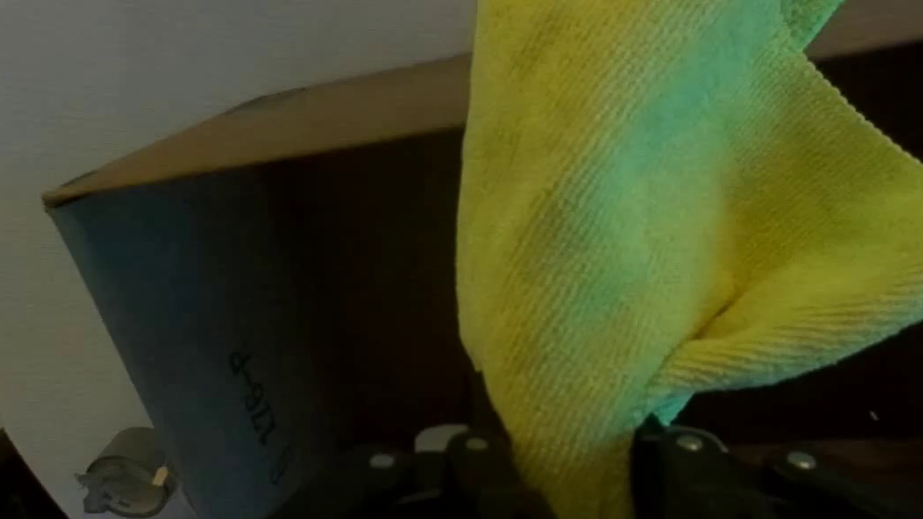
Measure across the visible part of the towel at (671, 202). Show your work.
Real size ≈ 10.6 cm
Edges: (462, 339), (840, 93)
Size in pixels = √((840 − 462)² + (339 − 93)²) = 451 px
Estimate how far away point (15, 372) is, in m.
0.707
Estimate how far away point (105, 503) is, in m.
0.714
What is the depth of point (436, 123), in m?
0.241
